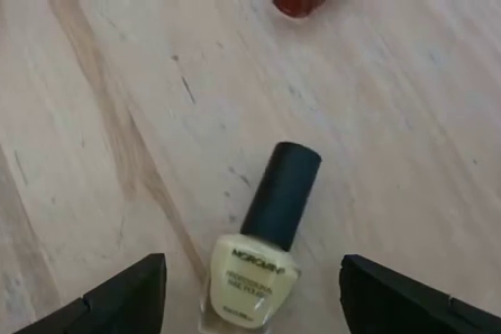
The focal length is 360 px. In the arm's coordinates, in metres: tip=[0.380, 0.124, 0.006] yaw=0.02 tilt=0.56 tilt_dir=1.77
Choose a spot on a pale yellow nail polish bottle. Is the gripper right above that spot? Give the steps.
Pale yellow nail polish bottle: pixel (254, 270)
Going straight down, the gripper lands at: (250, 266)
Error right in the image ≈ 0.001 m
Error up in the image ≈ -0.001 m
Image right, in the arm's axes = (cos(yaw), sin(yaw)) = (cos(0.02), sin(0.02)) = (1.000, 0.020)
Image up, in the arm's axes = (-sin(yaw), cos(yaw)) = (-0.020, 1.000)
Move = error right × image right + error up × image up = 0.001 × (1.000, 0.020) + (-0.001) × (-0.020, 1.000) = (0.001, -0.001) m
New position = tip + move = (0.380, 0.124) + (0.001, -0.001) = (0.381, 0.123) m
Length of the move = √(0.001² + (-0.001)²) = 0.001 m
Lined up (within 0.02 m)? 0.001 < 0.02, so yes
